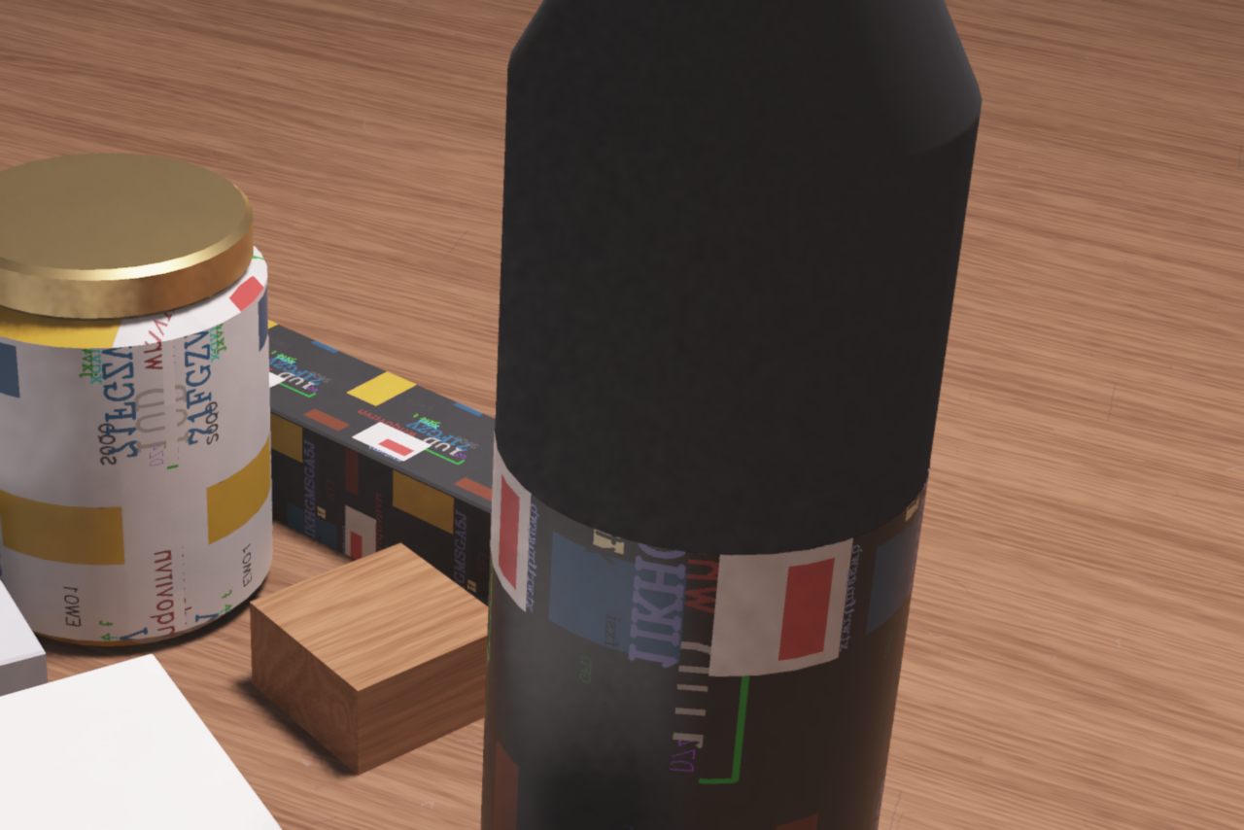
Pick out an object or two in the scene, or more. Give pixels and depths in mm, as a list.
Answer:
- block [373,656]: 604 mm

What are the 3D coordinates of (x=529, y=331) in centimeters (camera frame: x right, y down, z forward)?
(-1.7, -1.5, 42.2)

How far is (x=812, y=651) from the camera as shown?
0.437m

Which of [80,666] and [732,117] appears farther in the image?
[80,666]

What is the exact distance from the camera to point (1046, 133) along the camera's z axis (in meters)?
1.037

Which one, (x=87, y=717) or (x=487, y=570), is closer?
(x=87, y=717)

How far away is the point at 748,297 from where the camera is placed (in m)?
0.395

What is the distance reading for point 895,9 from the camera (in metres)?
0.392

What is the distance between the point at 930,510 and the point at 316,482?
7.87 inches

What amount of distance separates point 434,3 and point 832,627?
76.1 centimetres

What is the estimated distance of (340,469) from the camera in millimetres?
682

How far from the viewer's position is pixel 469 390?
0.793 metres

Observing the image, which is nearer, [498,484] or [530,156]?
[530,156]

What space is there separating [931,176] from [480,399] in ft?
1.323

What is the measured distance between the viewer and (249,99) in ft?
3.335

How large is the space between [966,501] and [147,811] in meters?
0.345

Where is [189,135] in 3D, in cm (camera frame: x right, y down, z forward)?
(-18.6, -12.0, 97.7)

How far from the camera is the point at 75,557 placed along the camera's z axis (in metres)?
0.626
